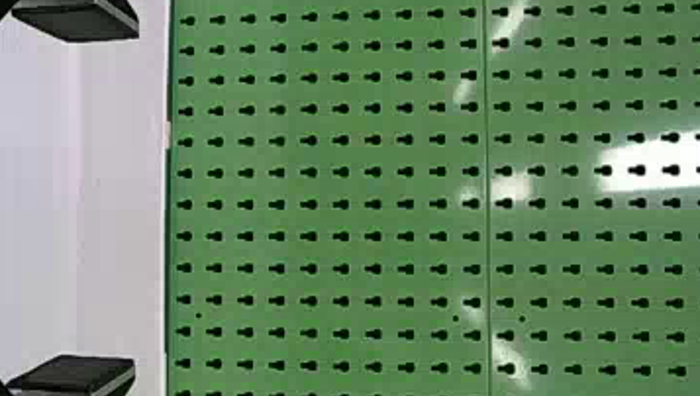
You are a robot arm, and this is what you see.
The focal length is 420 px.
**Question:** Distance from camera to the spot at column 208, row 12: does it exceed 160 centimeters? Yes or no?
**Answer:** No.

